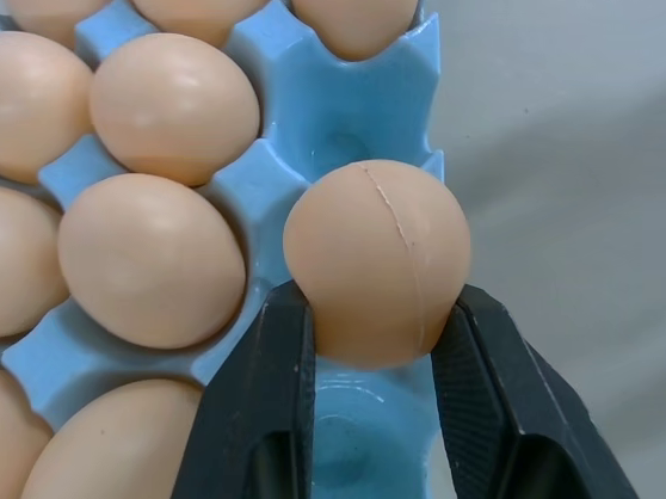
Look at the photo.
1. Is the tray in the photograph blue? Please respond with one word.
Yes
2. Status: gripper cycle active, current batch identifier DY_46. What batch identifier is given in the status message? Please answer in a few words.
DY_46
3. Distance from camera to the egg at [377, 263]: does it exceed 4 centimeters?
yes
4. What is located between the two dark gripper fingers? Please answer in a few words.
A brown egg
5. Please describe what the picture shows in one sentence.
A dark two-fingered gripper holds a brown egg with a visible line on its shell above a blue tray containing other brown eggs.
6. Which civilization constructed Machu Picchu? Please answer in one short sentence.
The Inca civilization constructed Machu Picchu.
